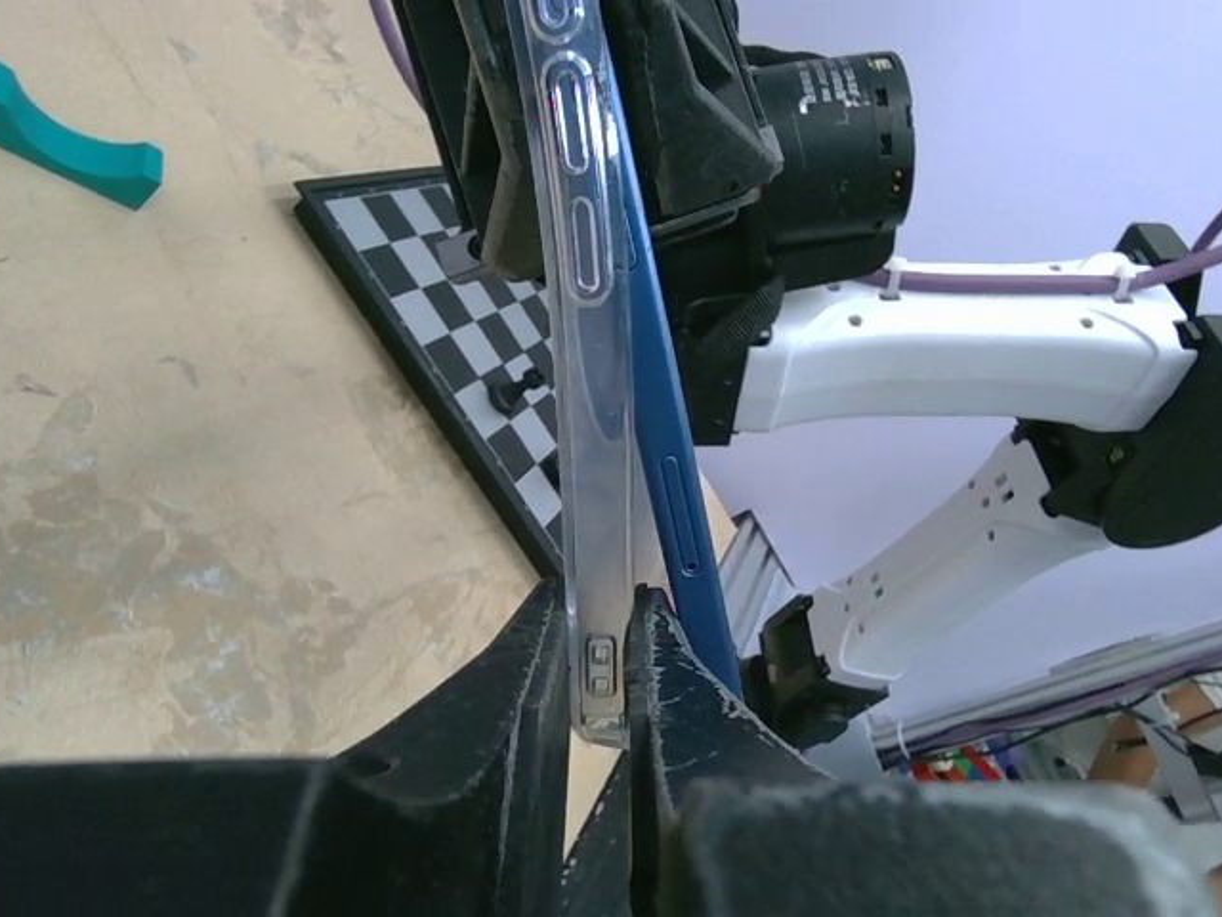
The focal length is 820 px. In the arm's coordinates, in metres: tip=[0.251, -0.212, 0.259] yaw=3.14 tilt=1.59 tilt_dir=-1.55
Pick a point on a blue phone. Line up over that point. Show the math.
Blue phone: at (665, 449)
Where the gripper would land: (600, 600)
Gap right in the image ≈ -0.015 m (measured in the arm's xy plane; from this camera angle, the point appears right of the landing spot)
Gap up in the image ≈ 0.009 m
Image right, in the arm's axes = (cos(yaw), sin(yaw)) = (cos(3.14), sin(3.14)) = (-1.000, 0.002)
Image up, in the arm's axes = (-sin(yaw), cos(yaw)) = (-0.002, -1.000)
Move = gap right × image right + gap up × image up = -0.015 × (-1.000, 0.002) + 0.009 × (-0.002, -1.000) = (0.015, -0.009) m
Target = tip + move = (0.251, -0.212) + (0.015, -0.009) = (0.266, -0.221) m
Length of the move = √(0.015² + (-0.009)²) = 0.017 m
Lined up before moving (within 0.02 m)? 0.017 < 0.02, so yes
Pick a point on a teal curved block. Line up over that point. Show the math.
Teal curved block: at (62, 138)
Where the gripper would land: (600, 600)
Gap right in the image ≈ -0.132 m
Gap up in the image ≈ 0.296 m
Image right, in the arm's axes = (cos(yaw), sin(yaw)) = (cos(3.14), sin(3.14)) = (-1.000, 0.002)
Image up, in the arm's axes = (-sin(yaw), cos(yaw)) = (-0.002, -1.000)
Move = gap right × image right + gap up × image up = -0.132 × (-1.000, 0.002) + 0.296 × (-0.002, -1.000) = (0.131, -0.296) m
Target = tip + move = (0.251, -0.212) + (0.131, -0.296) = (0.382, -0.508) m
Length of the move = √(0.131² + (-0.296)²) = 0.324 m
Lined up before moving (within 0.02 m)? 0.324 ≥ 0.02, so no
